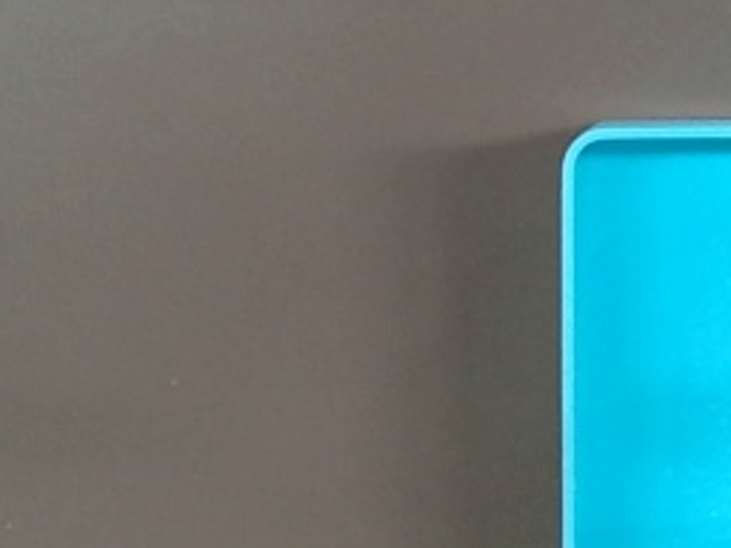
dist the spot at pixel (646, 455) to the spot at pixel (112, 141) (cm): 28.5
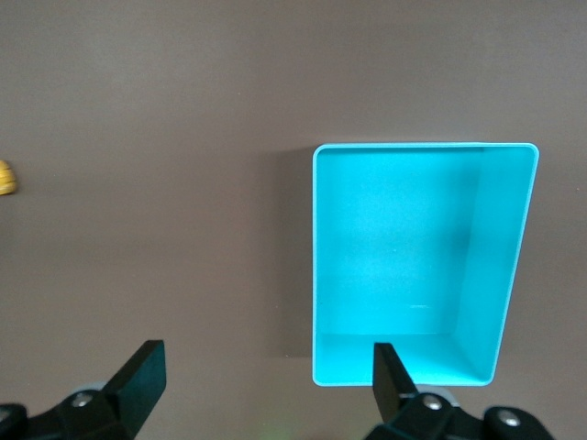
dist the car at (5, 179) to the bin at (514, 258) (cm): 67.3
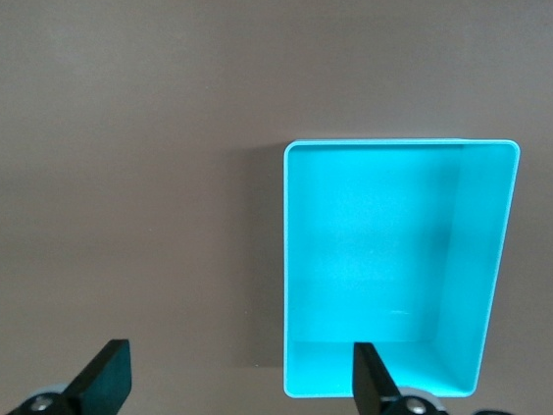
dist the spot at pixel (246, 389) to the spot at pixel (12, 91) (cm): 53.0
